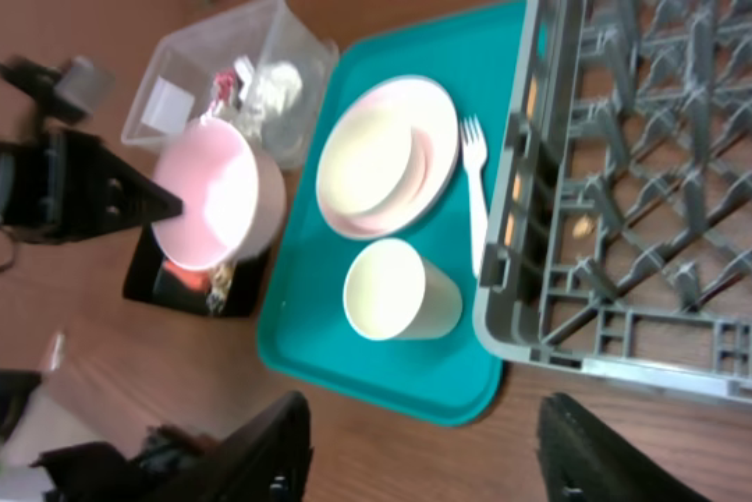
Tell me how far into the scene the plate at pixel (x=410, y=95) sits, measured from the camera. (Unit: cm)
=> About 48.5 cm
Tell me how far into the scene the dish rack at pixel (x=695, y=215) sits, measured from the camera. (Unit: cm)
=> About 27.7 cm
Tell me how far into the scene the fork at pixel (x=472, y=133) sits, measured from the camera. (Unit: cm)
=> About 44.1 cm
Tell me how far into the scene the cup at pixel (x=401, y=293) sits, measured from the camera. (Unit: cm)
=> About 33.7 cm
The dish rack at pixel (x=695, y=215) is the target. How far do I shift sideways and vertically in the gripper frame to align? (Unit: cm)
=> Right: 16.7 cm, then down: 2.5 cm
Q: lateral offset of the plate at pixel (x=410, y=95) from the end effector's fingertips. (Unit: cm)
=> Left: 1.8 cm
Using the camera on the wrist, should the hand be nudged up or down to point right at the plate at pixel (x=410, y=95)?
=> Up
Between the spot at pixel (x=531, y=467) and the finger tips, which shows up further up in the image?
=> The finger tips
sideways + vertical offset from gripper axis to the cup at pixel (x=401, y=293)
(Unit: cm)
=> Left: 1.8 cm, then down: 9.9 cm
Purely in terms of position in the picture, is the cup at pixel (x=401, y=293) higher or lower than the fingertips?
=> Higher
